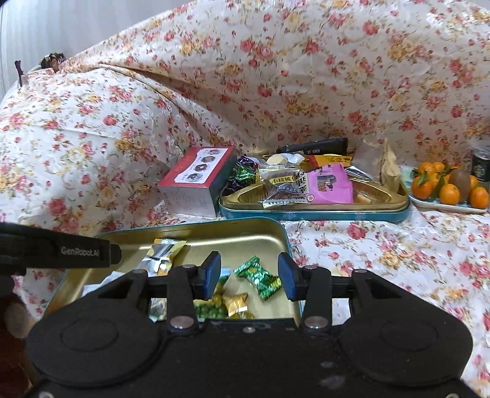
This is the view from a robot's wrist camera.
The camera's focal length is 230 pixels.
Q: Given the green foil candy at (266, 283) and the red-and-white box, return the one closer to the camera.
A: the green foil candy
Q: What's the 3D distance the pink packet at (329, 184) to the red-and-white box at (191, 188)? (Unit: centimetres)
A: approx. 21.0 centimetres
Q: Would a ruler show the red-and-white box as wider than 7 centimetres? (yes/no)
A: yes
